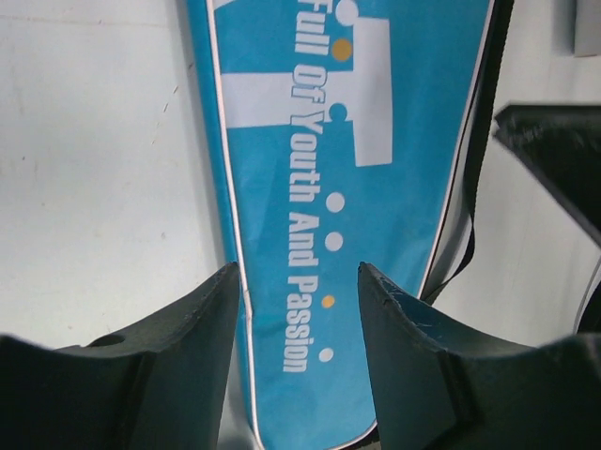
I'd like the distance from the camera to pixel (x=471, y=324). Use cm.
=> Close to 36.9 centimetres.
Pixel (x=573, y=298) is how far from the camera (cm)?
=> That's 43.9 centimetres.
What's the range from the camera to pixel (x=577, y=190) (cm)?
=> It's roughly 16.0 centimetres from the lens.
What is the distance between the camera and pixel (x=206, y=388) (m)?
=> Approximately 0.098 metres.
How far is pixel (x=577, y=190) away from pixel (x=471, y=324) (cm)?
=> ~24.3 centimetres
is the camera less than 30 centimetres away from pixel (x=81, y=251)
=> yes
